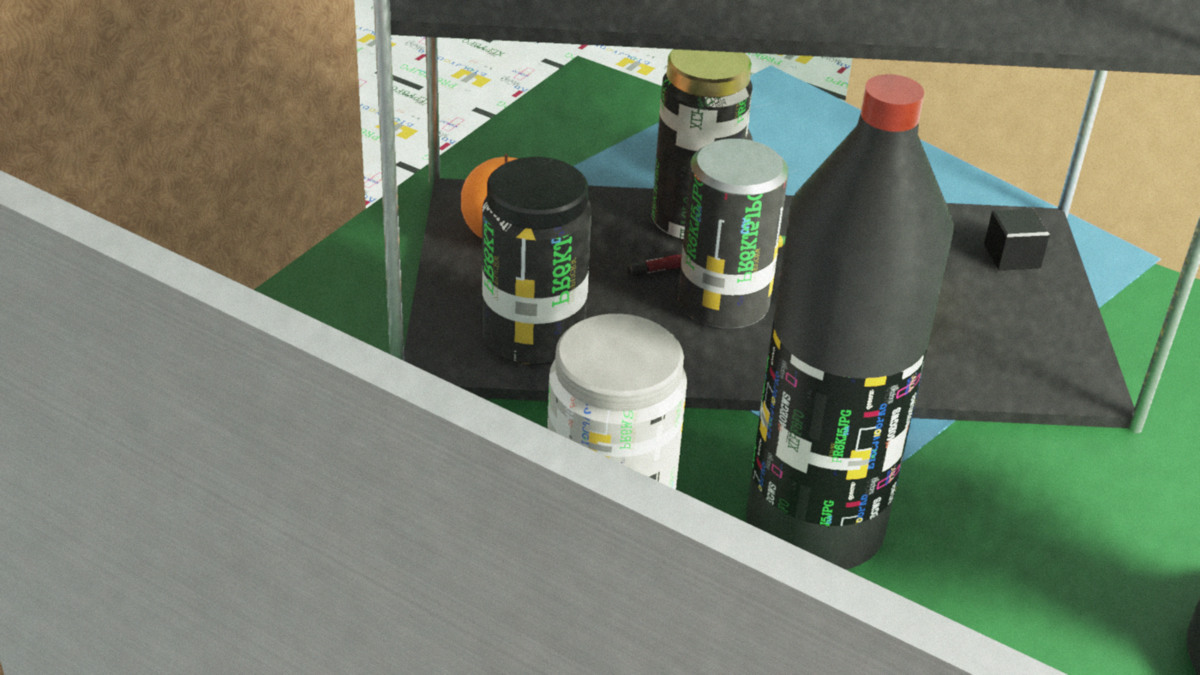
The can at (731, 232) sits 1091 millimetres from the camera.
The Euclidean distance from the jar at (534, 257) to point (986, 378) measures 327 millimetres.
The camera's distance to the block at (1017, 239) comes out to 1201 millimetres.
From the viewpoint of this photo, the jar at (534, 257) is 1045 millimetres away.
